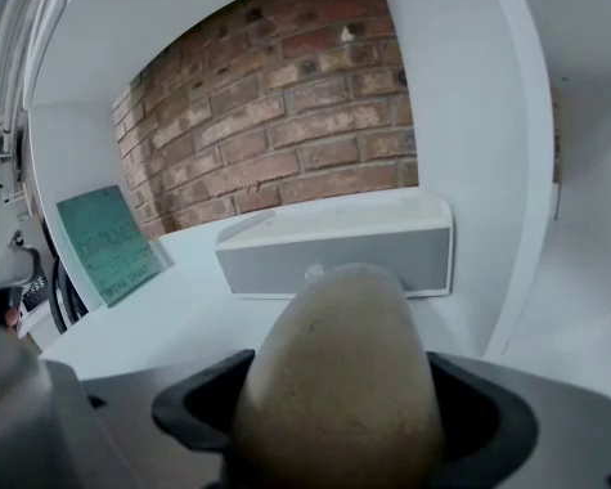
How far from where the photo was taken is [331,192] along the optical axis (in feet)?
1.25

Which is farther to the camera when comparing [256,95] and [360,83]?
[256,95]

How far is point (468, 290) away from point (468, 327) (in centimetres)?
2.9

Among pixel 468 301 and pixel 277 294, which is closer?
pixel 468 301

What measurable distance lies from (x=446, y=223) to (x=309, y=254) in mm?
117

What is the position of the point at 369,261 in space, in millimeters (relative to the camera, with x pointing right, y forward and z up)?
(54, 157, -15)

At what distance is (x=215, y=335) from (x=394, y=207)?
0.23 meters

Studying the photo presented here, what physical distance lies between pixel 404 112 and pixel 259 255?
0.35 metres

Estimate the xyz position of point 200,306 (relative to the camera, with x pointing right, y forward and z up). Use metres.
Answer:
(-0.147, 0.250, -0.083)

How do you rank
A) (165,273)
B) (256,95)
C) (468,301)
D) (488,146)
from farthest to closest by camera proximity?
(165,273)
(256,95)
(468,301)
(488,146)

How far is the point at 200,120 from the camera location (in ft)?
1.31

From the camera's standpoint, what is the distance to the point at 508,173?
0.06 m

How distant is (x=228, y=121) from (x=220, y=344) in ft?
1.41

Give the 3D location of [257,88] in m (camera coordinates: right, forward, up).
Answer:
(-0.106, 0.340, 0.316)

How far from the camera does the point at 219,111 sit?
0.38 metres

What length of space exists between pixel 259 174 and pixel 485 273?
1.379ft

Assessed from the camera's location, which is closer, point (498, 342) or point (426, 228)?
point (498, 342)

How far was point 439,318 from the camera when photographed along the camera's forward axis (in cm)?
12.9

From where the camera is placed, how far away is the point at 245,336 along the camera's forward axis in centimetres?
17.6

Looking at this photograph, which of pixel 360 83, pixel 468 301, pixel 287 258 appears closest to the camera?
pixel 468 301

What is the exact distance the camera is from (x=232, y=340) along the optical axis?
175 mm

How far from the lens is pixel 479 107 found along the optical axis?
0.229 ft

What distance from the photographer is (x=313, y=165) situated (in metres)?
0.37
